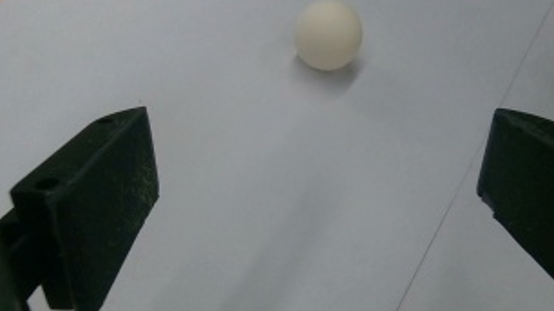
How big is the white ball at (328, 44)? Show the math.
True span ≈ 3.7 cm
Opposite edges: (328, 0), (328, 69)
Span in the image = 69 − 0 = 69 px
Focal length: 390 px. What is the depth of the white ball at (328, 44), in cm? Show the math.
Depth = focal length × true span ÷ span in the image = 390 × 3.7 ÷ 69 = 20.9 cm
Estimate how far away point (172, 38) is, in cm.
24.6
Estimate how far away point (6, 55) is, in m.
0.228
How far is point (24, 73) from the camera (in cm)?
22.2
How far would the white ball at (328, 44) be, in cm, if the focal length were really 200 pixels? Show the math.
Depth = focal length × true span ÷ span in the image = 200 × 3.7 ÷ 69 = 10.7 cm
